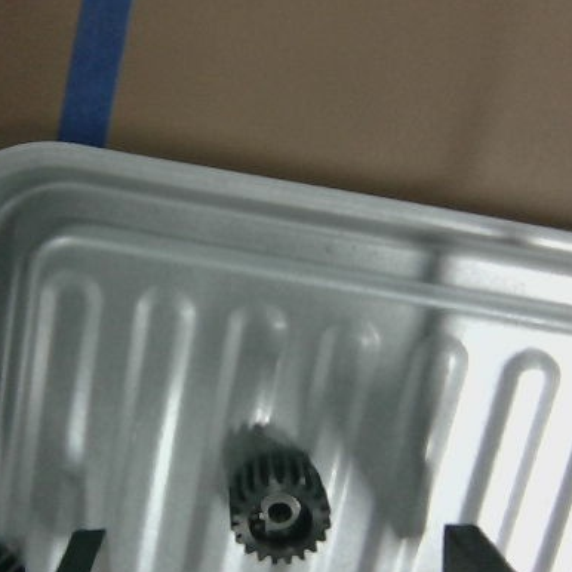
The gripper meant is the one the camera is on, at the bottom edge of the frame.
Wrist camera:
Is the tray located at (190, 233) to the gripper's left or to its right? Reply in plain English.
Compared with the jaws, the tray located at (190, 233) is off to the left.

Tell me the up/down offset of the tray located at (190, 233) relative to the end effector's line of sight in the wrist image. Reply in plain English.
Seen from the wrist camera, the tray located at (190, 233) sits off the gripper axis vertically, at 2.9 inches up.

